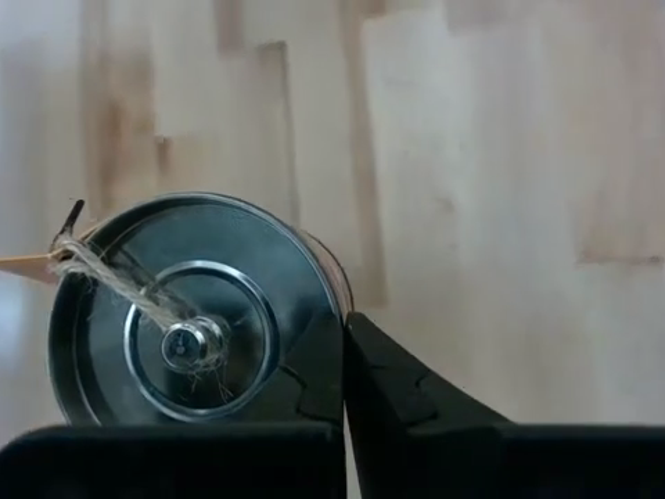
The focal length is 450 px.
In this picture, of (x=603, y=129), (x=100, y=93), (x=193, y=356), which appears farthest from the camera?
(x=100, y=93)

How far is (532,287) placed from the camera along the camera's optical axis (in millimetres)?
222

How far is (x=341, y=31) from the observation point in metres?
0.259

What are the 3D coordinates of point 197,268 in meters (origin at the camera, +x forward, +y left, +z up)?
(0.111, 0.034, -0.005)

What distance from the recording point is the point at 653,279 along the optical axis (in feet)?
0.697

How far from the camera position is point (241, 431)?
0.115 feet

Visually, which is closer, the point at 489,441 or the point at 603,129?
the point at 489,441

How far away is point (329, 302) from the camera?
0.108m

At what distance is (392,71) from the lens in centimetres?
25.0

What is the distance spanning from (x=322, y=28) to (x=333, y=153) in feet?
0.248

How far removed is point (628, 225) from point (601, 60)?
3.23 inches

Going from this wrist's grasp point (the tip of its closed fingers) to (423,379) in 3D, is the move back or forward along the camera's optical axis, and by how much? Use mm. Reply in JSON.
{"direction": "back", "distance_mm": 37}

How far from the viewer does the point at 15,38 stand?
31.3 centimetres

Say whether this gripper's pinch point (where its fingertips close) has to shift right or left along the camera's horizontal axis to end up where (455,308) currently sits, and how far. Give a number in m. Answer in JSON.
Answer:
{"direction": "right", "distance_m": 0.059}

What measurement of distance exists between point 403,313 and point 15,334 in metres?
0.256

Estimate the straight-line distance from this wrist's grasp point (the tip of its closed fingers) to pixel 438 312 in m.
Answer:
0.131

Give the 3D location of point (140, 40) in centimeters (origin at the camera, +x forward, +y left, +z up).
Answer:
(28.8, 12.7, 13.8)

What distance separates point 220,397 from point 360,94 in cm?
19.4

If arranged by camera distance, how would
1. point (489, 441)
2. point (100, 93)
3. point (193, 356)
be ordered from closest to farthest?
1. point (489, 441)
2. point (193, 356)
3. point (100, 93)

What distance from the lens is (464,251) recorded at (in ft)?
0.758

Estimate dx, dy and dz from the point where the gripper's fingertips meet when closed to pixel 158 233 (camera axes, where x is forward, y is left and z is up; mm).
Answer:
(3, 47, 24)

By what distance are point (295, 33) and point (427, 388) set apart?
0.248m

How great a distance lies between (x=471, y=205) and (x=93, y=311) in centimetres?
18.3

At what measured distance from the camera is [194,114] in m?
0.274

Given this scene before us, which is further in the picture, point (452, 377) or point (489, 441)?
point (452, 377)

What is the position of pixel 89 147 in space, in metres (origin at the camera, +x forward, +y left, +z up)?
(0.288, 0.163, 0.068)

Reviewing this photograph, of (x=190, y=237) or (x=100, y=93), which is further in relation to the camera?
(x=100, y=93)
